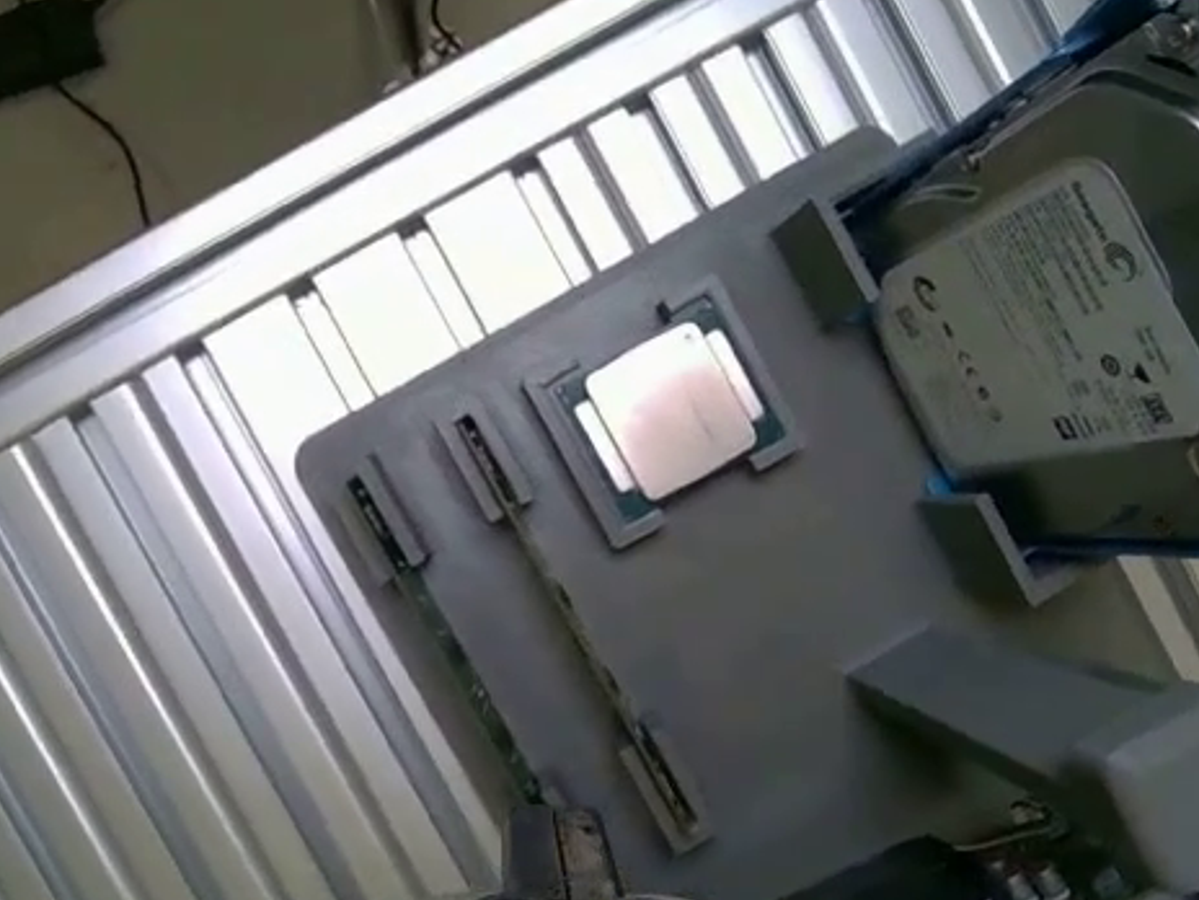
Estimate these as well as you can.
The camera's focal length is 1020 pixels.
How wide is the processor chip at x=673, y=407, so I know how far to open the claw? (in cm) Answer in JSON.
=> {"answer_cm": 4.9}
